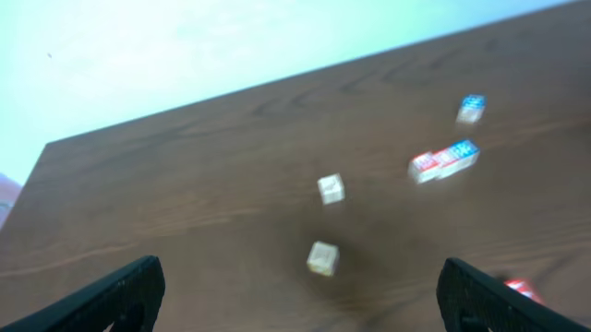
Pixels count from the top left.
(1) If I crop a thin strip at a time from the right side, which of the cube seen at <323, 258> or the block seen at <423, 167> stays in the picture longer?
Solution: The cube.
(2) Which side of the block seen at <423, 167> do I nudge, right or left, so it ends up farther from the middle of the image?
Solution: Left.
